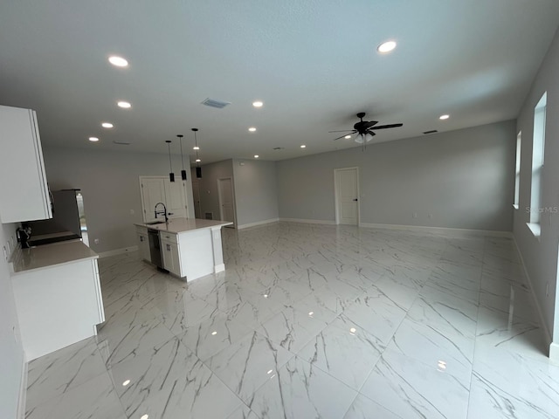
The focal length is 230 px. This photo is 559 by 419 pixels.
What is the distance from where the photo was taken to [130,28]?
1691 mm

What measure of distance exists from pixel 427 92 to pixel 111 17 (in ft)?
11.8

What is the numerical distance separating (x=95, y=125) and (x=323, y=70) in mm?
3739

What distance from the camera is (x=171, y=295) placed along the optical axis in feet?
11.0

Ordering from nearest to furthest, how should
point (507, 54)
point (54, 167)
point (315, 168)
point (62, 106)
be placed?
point (507, 54), point (62, 106), point (54, 167), point (315, 168)

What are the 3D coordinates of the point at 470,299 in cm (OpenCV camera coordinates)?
(231, 110, 281)

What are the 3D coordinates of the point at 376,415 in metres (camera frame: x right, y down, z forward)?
(0.62, 1.31, 1.47)

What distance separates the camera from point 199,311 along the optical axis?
9.47ft

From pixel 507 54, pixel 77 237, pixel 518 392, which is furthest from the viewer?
pixel 77 237

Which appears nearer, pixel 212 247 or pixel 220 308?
pixel 220 308

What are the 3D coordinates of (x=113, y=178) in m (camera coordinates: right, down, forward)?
(-4.21, -0.78, 5.86)

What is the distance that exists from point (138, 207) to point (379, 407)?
261 inches

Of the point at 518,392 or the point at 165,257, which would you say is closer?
the point at 518,392

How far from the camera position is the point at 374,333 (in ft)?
7.49

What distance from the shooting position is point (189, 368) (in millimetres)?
1940

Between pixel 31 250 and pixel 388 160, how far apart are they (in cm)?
785

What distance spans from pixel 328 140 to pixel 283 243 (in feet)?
9.88

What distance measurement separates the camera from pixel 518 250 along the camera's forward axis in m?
4.32

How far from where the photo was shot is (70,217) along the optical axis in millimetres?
4762

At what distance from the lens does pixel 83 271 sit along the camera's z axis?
245 cm

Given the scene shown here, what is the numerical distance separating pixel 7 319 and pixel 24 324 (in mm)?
681

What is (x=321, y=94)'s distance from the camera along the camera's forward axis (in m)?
3.09

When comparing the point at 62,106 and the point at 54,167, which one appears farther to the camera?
the point at 54,167
